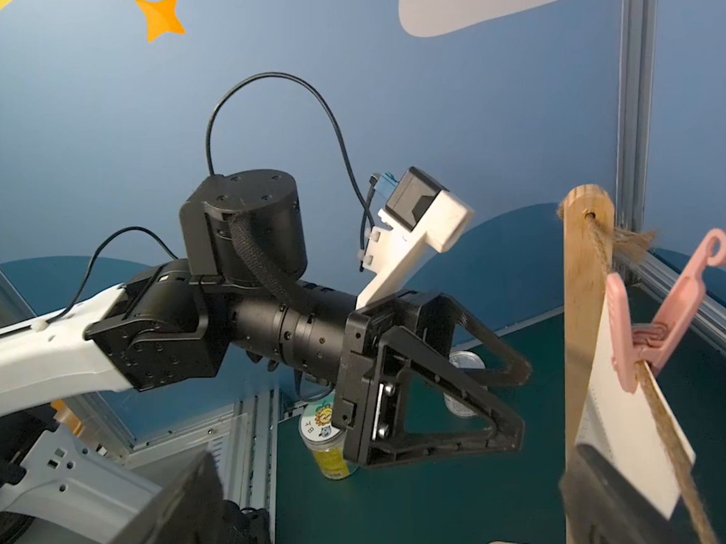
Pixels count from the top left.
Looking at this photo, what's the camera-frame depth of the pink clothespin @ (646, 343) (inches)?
around 7.3 inches
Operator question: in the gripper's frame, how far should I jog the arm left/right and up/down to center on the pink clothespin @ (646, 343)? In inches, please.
right by 4.5 inches, down by 1.3 inches
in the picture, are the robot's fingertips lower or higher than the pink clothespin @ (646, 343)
lower
